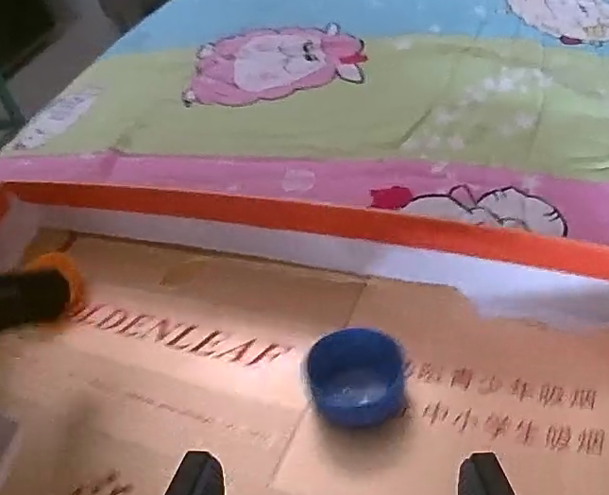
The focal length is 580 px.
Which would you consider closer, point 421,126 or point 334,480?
point 334,480

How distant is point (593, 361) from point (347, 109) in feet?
0.605

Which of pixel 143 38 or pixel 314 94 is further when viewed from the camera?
pixel 143 38

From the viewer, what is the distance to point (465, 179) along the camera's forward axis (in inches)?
9.42

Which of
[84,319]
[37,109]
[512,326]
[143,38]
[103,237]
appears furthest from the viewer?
[37,109]

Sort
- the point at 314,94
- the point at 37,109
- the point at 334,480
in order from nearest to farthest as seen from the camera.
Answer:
the point at 334,480 → the point at 314,94 → the point at 37,109

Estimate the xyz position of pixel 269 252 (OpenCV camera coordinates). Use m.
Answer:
(-0.013, 0.002, 0.220)

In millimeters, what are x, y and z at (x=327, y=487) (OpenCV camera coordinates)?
(6, 67, 153)

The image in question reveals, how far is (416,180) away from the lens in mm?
244

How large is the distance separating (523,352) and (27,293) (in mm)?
161

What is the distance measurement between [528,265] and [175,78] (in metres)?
0.278

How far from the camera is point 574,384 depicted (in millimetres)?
158

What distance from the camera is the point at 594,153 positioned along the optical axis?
0.239m

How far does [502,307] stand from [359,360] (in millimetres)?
52

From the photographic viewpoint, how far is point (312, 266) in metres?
0.215

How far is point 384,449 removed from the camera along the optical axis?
15.8 centimetres

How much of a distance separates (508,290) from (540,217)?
5.2 cm

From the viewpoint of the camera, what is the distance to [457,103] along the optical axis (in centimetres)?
28.0

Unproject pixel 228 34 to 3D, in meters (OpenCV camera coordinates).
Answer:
(-0.057, -0.157, 0.406)

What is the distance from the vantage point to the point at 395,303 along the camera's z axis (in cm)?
19.7

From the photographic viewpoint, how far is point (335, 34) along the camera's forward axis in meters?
0.366

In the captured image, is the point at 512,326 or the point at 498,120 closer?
the point at 512,326

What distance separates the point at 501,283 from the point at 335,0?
1.005 feet
